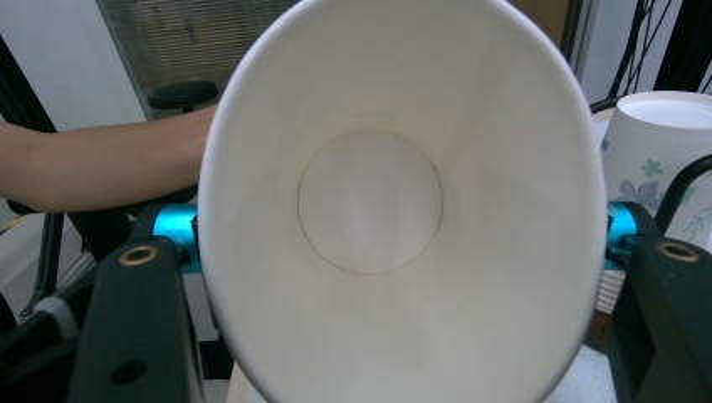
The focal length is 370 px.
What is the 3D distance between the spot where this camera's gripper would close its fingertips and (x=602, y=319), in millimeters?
195

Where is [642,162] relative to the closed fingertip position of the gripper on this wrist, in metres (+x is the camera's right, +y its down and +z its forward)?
(0.136, -0.026, 0.071)

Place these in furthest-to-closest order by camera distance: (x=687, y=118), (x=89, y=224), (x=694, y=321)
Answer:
(x=89, y=224)
(x=687, y=118)
(x=694, y=321)

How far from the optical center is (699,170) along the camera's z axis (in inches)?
6.03

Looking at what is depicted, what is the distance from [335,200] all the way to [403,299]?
0.03 m

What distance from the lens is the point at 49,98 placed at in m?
1.86

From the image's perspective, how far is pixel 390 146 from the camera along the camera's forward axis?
0.10 metres

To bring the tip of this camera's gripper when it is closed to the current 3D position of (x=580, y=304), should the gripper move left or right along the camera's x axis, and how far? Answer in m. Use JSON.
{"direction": "right", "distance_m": 0.032}

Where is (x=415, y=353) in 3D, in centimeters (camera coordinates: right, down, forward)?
(1.4, 3.4, 8.2)

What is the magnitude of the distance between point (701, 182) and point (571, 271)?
0.554ft

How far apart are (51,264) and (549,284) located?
1730 mm

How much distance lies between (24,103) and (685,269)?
5.133 ft

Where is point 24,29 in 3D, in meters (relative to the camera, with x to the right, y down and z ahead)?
(-1.549, -0.803, 1.701)

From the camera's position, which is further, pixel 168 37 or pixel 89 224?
pixel 168 37

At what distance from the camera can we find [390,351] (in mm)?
83

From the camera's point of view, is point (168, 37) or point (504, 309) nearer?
point (504, 309)

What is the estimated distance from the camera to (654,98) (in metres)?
0.20

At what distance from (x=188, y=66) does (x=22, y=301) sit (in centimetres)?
139.6

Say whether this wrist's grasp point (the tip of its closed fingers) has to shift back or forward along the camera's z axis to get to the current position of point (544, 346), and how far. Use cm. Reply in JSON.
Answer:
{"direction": "back", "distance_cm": 4.3}

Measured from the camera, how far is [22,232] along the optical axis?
4.635 feet

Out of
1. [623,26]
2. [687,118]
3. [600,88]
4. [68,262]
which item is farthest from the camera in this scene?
[600,88]

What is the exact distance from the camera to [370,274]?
110 mm

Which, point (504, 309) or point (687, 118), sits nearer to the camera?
point (504, 309)

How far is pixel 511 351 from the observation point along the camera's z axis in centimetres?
7.4

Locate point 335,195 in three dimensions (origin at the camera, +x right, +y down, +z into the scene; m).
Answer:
(-0.006, -0.002, 0.105)

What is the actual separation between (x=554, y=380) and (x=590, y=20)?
225.6 centimetres

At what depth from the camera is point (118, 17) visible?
1.89 m
